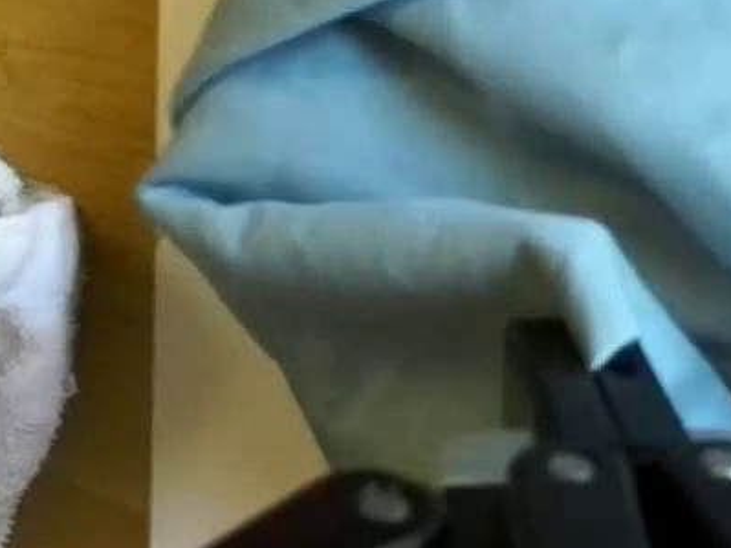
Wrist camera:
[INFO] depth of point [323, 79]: 20.4 centimetres.
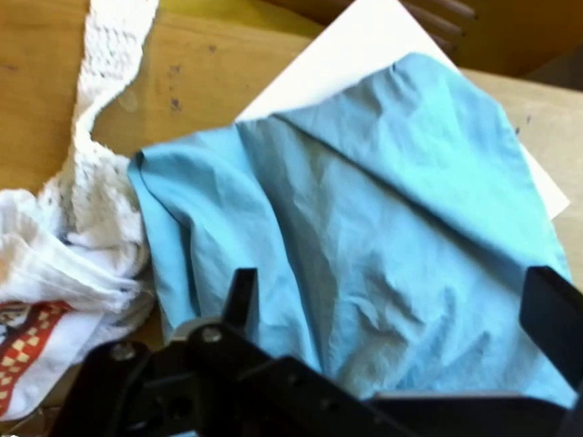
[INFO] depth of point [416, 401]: 9.5 centimetres.
